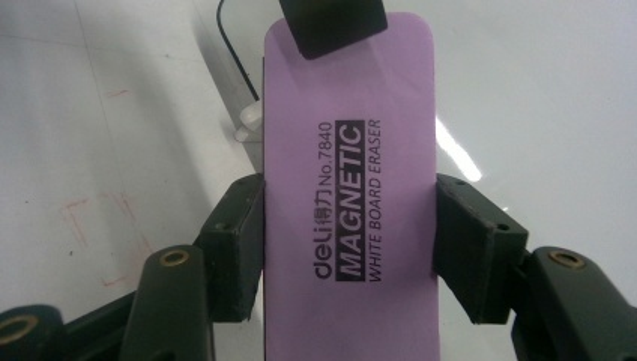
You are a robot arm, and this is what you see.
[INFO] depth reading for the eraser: 8.8 cm
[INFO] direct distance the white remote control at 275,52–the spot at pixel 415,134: Not in the image
